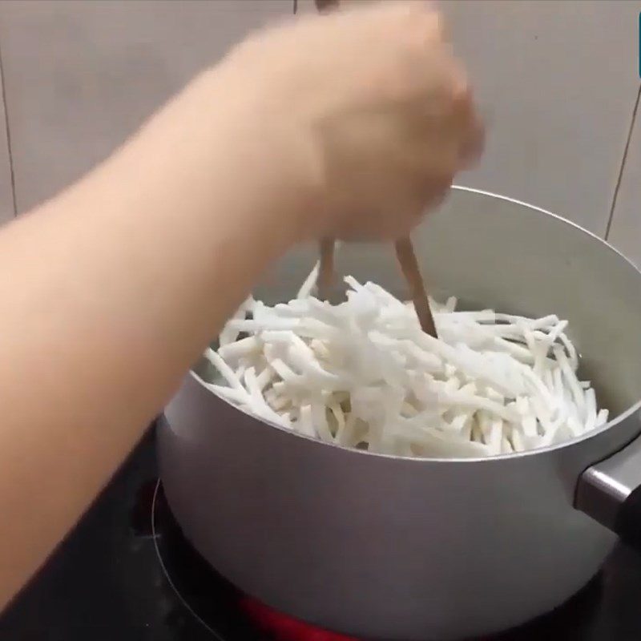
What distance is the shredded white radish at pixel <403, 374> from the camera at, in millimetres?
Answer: Roughly 567 millimetres.
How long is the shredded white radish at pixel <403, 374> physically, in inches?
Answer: Roughly 6.5 inches.
